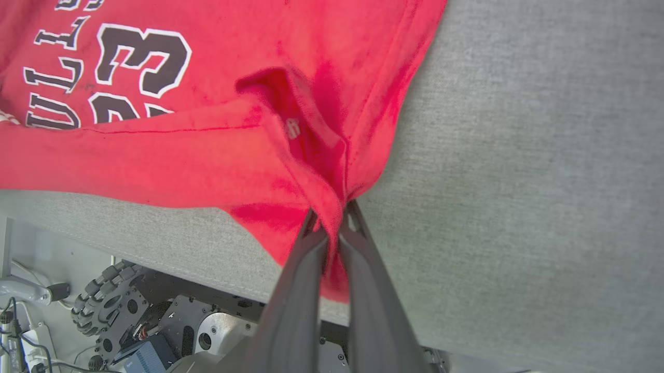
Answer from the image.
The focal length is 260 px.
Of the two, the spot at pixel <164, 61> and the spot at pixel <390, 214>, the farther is the spot at pixel <164, 61>.
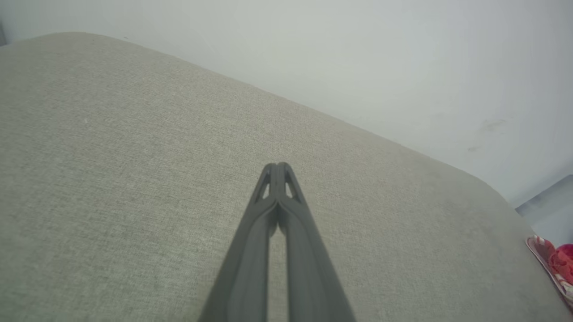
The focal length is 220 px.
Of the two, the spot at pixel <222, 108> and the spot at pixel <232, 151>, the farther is the spot at pixel <222, 108>.
